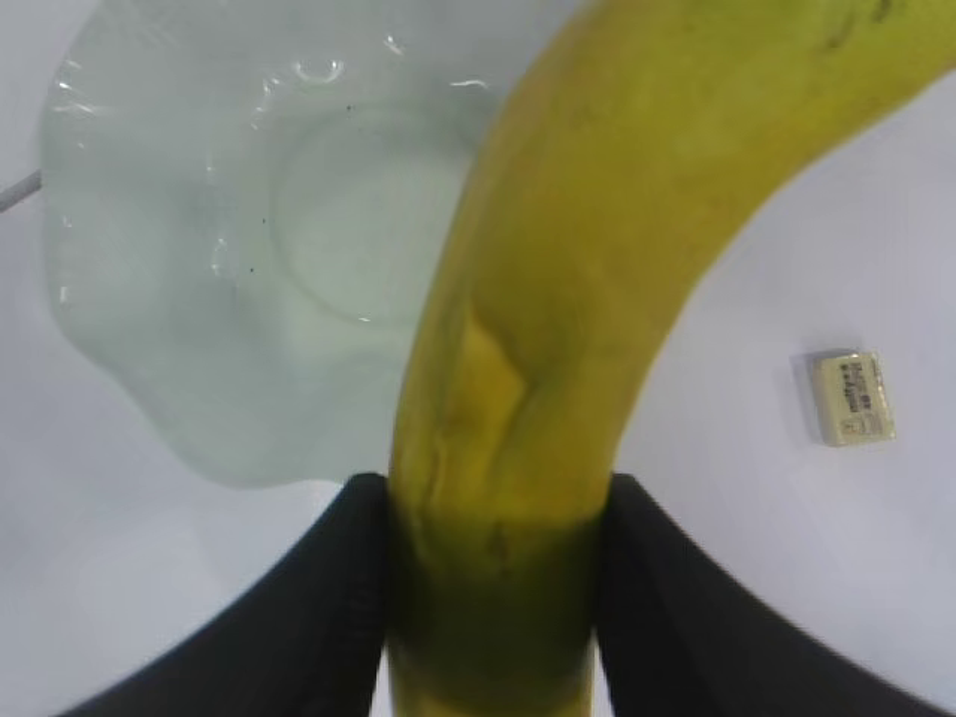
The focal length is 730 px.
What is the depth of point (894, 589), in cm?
27.1
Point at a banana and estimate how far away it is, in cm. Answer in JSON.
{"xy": [665, 112], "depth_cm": 8.6}
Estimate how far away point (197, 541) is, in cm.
28.3
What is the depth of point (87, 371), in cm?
29.4
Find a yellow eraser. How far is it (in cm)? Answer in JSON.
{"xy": [855, 411], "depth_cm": 27.0}
